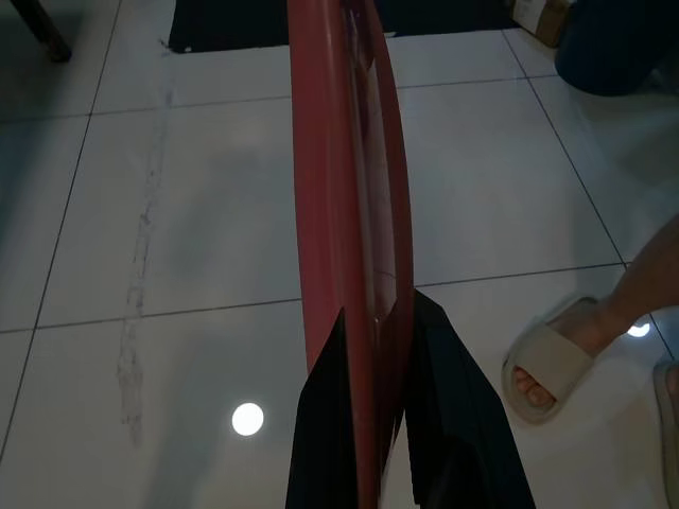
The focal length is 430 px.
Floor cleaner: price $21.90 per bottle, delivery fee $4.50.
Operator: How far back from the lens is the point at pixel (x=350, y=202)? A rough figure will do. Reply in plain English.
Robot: The point at pixel (x=350, y=202) has a depth from the camera of 7 centimetres.
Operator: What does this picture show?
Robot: A dark two-fingered gripper holds a red object edge-on above a pale tiled floor, with a person's sandalled foot at the right.
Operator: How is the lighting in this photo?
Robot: Dim, with bright reflections on the floor
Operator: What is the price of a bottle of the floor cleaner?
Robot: A bottle of the floor cleaner costs $21.90.
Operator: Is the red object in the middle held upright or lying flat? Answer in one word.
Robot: Upright
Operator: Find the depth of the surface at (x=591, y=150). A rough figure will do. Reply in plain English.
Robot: The distance from the camera to the surface at (x=591, y=150) is 98 centimetres.
